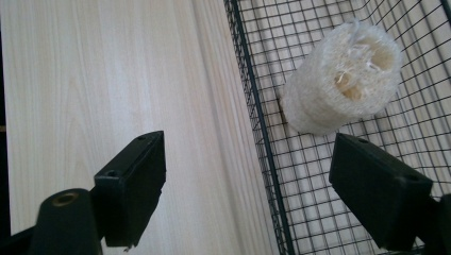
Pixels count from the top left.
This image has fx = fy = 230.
Q1. Estimate, in the real 3D scene, the distance from the pale loofah sponge at (340, 87) to the basket at (278, 28).
A1. 12.3 cm.

Q2. Find the true width of the pale loofah sponge at (340, 87).
A2. 5.7 cm.

Q3. Next: overall length of the pale loofah sponge at (340, 87).
A3. 9.4 cm.

Q4. The pale loofah sponge at (340, 87) — depth?
A4. 15.0 cm.

Q5. Find the depth of the basket at (278, 28).
A5. 24.3 cm.

